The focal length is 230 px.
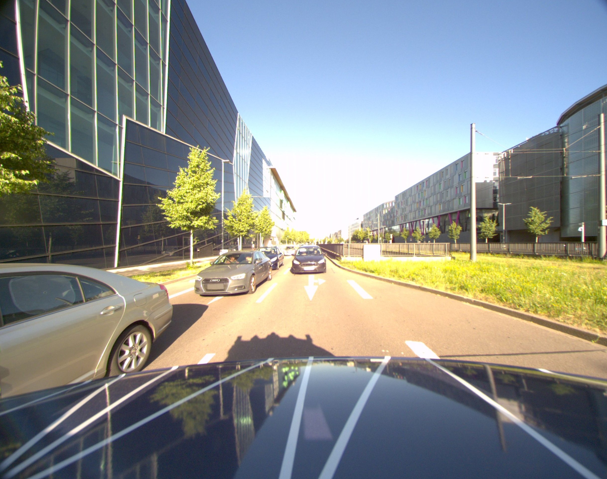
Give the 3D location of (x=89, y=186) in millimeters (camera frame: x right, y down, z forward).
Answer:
(-11298, -2765, 12448)

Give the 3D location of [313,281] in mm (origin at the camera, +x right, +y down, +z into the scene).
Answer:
(462, 1887, 10184)

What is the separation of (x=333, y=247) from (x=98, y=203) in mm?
19272

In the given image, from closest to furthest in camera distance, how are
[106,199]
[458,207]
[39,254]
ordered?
[39,254], [106,199], [458,207]

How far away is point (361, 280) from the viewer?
32.0 ft

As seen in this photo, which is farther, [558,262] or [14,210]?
[558,262]

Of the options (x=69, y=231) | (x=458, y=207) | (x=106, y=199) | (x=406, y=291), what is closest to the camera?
(x=406, y=291)

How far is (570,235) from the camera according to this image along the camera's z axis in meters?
38.2

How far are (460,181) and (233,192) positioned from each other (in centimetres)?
6930

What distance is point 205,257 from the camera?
82.1 feet

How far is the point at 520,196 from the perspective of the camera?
48038 millimetres

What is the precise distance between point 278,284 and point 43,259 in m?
10.4

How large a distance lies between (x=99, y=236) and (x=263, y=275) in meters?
10.7

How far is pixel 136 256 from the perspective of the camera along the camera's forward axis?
1563 cm

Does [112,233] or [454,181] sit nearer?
[112,233]

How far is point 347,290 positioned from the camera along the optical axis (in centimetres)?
791

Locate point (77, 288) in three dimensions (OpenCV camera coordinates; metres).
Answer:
(-2.39, 0.52, 2.48)

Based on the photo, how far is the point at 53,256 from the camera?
1070 centimetres

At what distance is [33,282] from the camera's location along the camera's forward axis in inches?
96.0

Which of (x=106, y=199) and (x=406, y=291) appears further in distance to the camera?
(x=106, y=199)

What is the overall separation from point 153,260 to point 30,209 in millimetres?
7684

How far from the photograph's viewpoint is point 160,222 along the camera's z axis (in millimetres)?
17932

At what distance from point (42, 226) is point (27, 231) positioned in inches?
23.5
